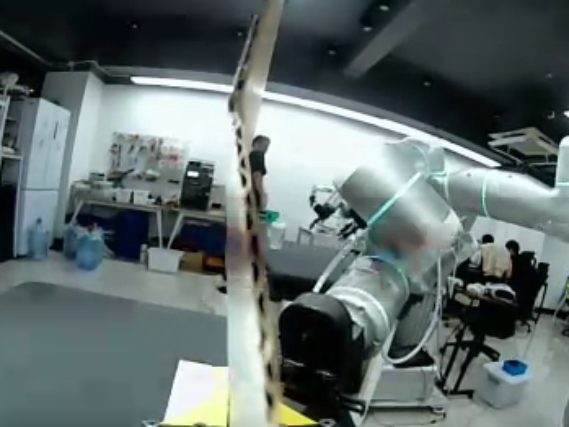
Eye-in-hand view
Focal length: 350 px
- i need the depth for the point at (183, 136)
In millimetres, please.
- 4911 millimetres
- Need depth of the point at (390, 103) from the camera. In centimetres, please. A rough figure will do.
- 495 centimetres
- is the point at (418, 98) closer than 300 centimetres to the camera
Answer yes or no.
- no
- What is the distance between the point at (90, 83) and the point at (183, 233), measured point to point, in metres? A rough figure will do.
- 2.69 metres
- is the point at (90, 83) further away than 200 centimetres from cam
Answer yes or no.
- yes
